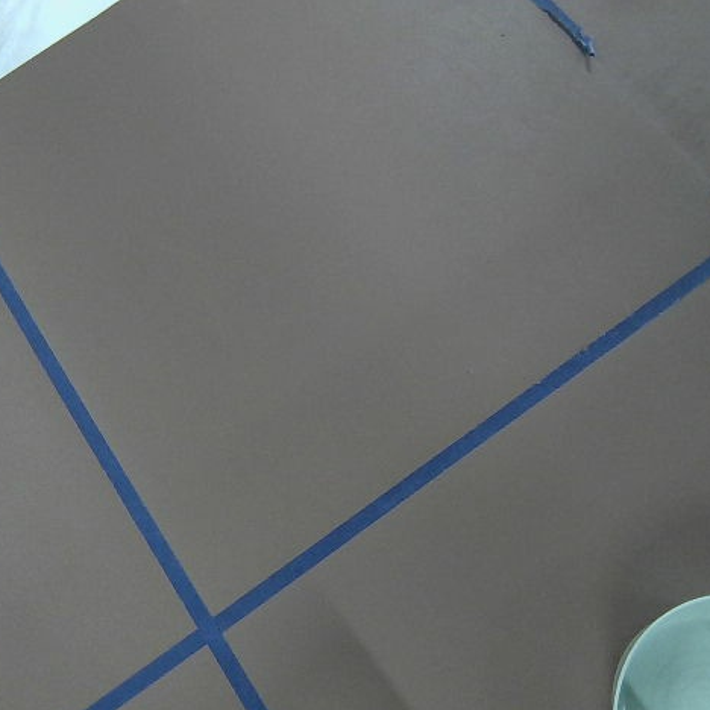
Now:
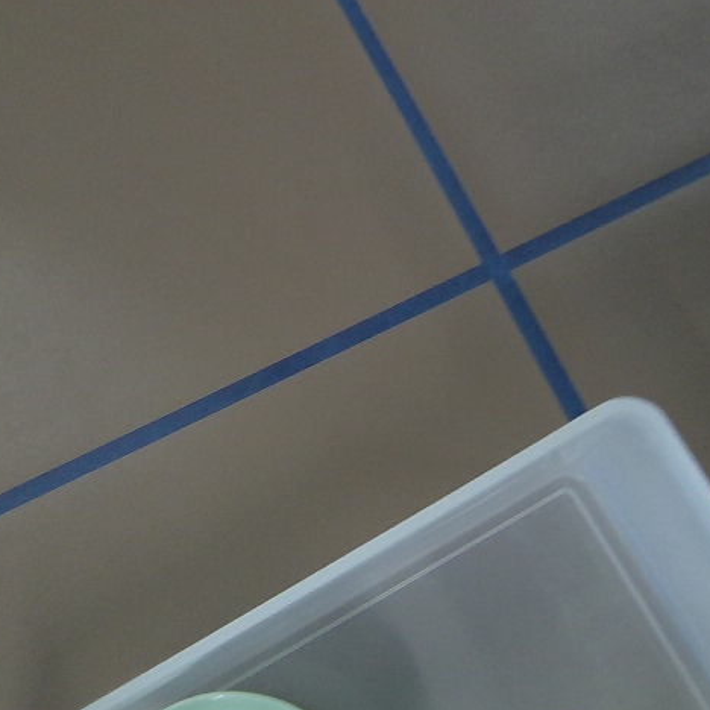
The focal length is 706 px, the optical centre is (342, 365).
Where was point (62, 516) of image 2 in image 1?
out of view
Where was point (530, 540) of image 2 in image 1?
out of view
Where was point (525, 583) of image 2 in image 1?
out of view
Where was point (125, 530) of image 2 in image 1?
out of view
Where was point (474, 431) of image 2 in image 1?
out of view
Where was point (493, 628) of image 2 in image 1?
out of view
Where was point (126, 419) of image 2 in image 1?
out of view
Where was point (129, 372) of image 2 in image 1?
out of view
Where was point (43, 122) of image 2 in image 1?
out of view
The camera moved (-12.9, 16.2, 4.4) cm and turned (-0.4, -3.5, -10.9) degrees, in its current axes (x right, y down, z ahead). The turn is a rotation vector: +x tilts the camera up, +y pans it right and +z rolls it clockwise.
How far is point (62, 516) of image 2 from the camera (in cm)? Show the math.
Same point in image 1: out of view, so can't triangulate
Estimated depth ≈ 34.7 cm
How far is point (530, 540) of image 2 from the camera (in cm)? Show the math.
Same point in image 1: out of view, so can't triangulate
Estimated depth ≈ 31.9 cm
